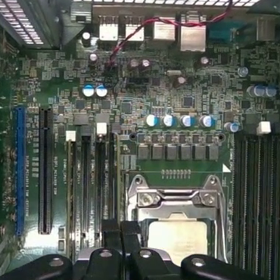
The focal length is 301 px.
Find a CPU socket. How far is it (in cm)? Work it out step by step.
Position in the image: (177, 223)
Opposite edges: (127, 219), (226, 219)
Apparent span = 226 - 127 = 99 px
Real span: about 7.2 cm
Depth = focal length * real span / apparent span = 301 * 7.2 / 99 = 21.9 cm
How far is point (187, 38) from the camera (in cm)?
19.3
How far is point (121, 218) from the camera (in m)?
0.22
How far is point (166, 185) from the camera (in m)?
0.22
